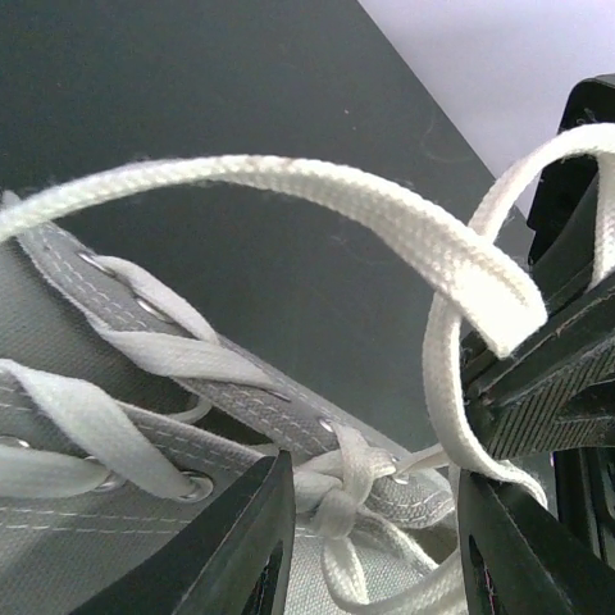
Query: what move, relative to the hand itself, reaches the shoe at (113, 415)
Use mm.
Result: About 49 mm left, 13 mm up and 3 mm forward.
